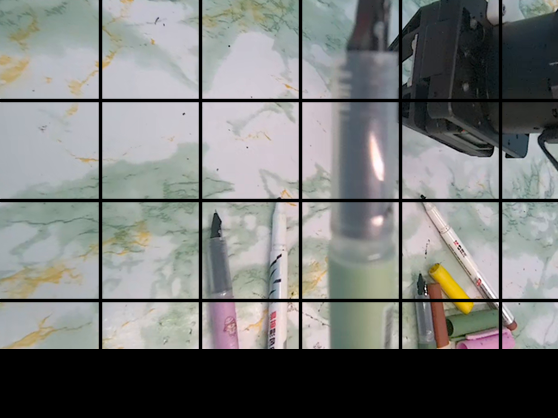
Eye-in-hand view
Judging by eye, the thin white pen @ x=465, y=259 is 12in from the camera.
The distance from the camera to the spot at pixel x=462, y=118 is 8in.
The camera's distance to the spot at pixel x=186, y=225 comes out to 9in.
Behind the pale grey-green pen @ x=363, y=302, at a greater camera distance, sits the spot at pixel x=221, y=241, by 6in.
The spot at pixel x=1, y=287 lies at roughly 8in from the camera.
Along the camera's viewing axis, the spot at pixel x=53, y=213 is 8in out.
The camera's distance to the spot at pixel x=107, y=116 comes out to 9in.
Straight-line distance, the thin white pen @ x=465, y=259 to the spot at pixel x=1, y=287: 11in.
